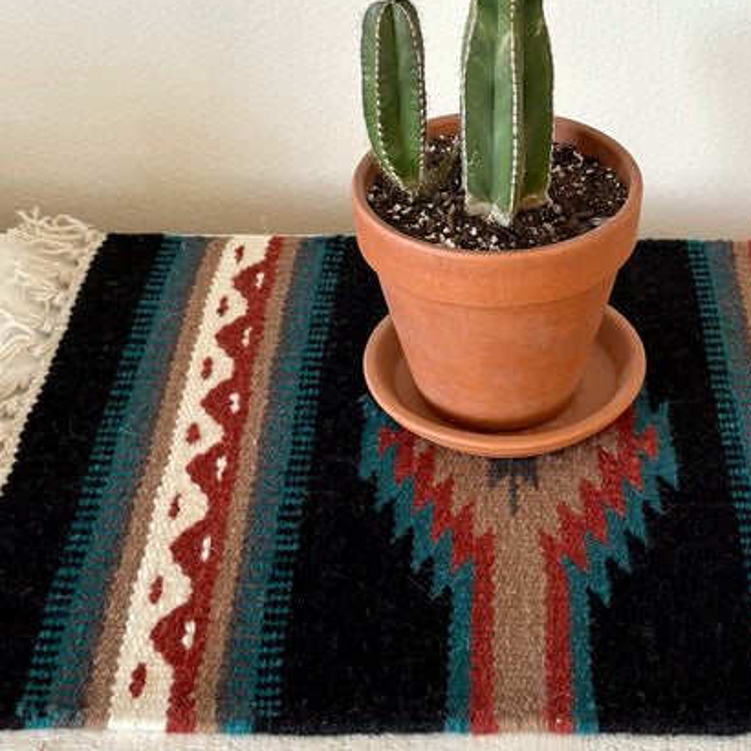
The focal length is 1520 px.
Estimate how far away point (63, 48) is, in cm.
101.8
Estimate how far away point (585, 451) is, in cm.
84.6
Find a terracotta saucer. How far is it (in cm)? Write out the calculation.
Location: (543, 438)
Opposite edges: (378, 402), (638, 391)
Apparent size = √((638 − 378)² + (402 − 391)²) = 260 px
True size ≈ 15.0 cm
Distance from the camera = focal length × true size / apparent size = 1520 × 15.0 / 260 = 87.7 cm
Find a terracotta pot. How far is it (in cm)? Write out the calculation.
Location: (499, 303)
Opposite edges: (411, 372), (638, 189)
Apparent size = √((638 − 411)² + (372 − 189)²) = 292 px
True size ≈ 15.3 cm
Distance from the camera = focal length × true size / apparent size = 1520 × 15.3 / 292 = 79.6 cm
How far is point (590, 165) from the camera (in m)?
0.857
